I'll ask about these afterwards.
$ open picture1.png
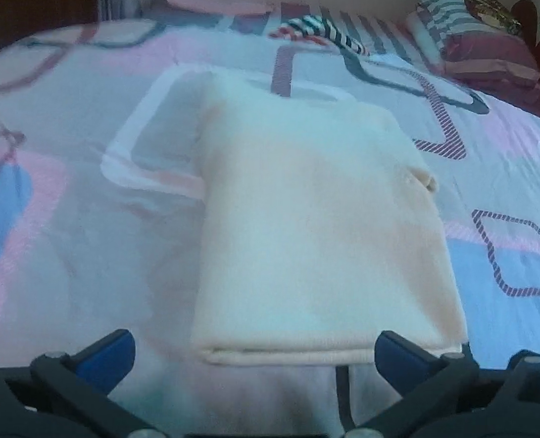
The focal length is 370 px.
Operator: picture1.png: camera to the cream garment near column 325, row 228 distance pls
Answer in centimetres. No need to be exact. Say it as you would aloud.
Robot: twenty-three centimetres
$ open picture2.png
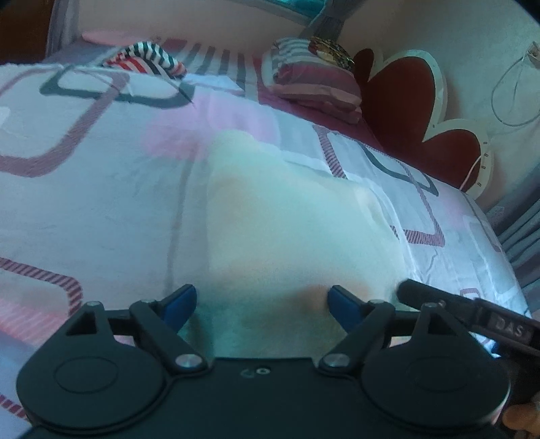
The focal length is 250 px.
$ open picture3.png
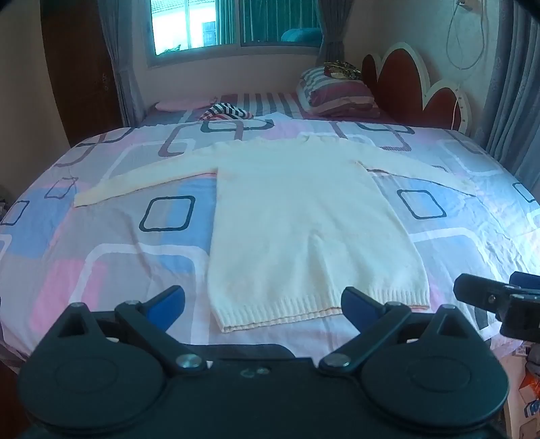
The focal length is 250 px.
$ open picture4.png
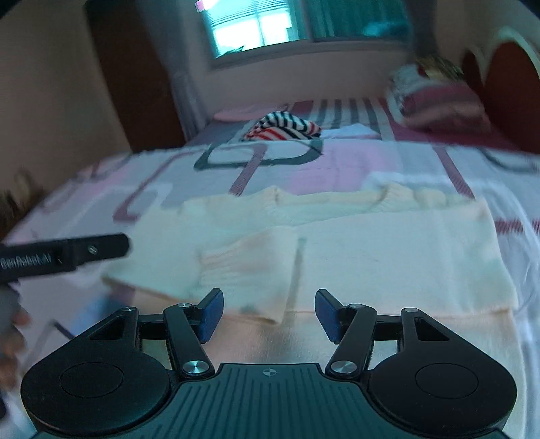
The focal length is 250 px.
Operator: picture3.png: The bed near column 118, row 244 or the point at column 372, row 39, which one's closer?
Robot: the bed near column 118, row 244
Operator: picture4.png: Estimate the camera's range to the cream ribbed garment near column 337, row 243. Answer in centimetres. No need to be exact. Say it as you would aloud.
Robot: twenty-five centimetres
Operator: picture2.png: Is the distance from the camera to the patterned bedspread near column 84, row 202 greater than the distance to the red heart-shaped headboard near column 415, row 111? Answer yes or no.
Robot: no
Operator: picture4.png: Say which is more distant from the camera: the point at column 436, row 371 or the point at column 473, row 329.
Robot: the point at column 473, row 329
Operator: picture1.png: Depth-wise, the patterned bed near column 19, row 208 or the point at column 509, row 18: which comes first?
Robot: the patterned bed near column 19, row 208
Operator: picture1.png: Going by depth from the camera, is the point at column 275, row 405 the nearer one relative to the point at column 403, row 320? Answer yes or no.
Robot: yes
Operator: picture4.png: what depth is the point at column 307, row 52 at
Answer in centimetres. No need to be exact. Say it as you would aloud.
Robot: one hundred forty-eight centimetres
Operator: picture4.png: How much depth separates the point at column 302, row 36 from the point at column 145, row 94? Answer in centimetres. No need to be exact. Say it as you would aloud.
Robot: forty-two centimetres
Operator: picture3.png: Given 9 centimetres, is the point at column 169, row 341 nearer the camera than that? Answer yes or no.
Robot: yes
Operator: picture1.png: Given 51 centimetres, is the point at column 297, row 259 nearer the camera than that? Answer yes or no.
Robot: yes
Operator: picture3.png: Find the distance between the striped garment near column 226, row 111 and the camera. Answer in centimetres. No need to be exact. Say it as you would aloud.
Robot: one hundred twenty-four centimetres
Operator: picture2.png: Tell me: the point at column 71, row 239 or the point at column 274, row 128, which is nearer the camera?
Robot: the point at column 71, row 239
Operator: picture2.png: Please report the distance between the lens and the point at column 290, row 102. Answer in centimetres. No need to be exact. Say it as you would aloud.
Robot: one hundred eleven centimetres
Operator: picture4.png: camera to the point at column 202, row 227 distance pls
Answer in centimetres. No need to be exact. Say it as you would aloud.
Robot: thirty-one centimetres
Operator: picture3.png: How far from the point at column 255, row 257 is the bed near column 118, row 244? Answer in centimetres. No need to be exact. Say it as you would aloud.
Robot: twenty-seven centimetres
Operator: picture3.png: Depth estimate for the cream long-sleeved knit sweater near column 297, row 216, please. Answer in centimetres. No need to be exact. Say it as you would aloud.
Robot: forty-seven centimetres
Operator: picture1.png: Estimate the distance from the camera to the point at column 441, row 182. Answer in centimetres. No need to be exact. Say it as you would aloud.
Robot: thirty-five centimetres
